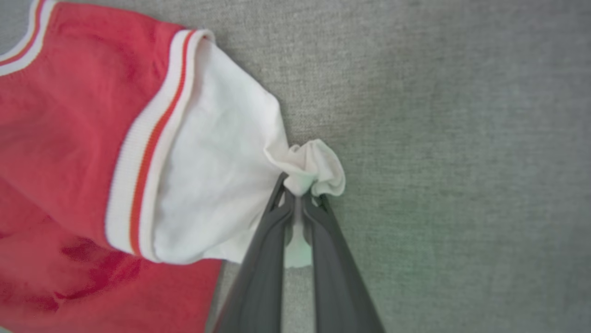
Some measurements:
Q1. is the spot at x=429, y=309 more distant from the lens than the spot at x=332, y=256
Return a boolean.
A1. True

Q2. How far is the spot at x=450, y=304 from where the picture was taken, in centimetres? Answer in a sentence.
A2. It's about 10.2cm away.

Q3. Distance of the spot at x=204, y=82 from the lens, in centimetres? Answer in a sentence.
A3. It's roughly 9.0cm from the lens.

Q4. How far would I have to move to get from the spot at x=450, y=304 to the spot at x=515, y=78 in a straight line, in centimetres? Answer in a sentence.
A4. My estimate is 10.0cm.

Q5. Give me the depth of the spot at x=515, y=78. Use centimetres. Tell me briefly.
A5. 7.8cm or so.

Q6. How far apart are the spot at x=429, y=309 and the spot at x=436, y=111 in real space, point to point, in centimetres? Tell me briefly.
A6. Just about 9.3cm.

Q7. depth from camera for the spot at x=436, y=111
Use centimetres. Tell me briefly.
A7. 8.6cm from the camera.

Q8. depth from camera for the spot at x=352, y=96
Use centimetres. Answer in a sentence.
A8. It's roughly 9.1cm from the lens.

